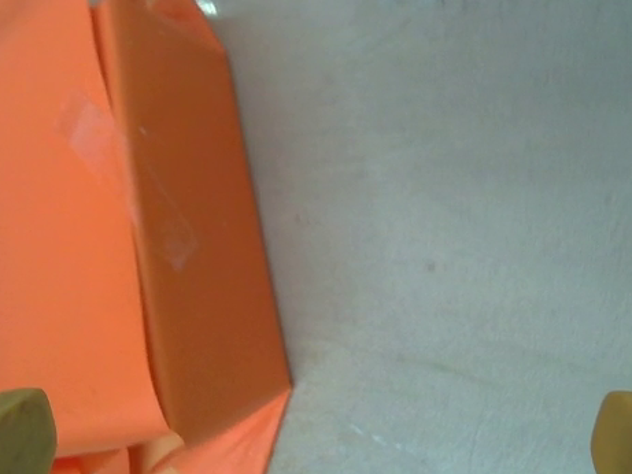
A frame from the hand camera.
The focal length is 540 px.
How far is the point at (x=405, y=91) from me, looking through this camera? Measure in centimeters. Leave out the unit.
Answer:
20.6
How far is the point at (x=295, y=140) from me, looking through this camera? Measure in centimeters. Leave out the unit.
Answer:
23.0
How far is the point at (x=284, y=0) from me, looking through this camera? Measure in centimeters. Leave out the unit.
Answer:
23.7
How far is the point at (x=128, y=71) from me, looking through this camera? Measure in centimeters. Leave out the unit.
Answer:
18.5
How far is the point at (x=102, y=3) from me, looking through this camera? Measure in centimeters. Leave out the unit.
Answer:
18.9
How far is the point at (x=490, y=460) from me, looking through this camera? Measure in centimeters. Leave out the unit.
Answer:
18.2
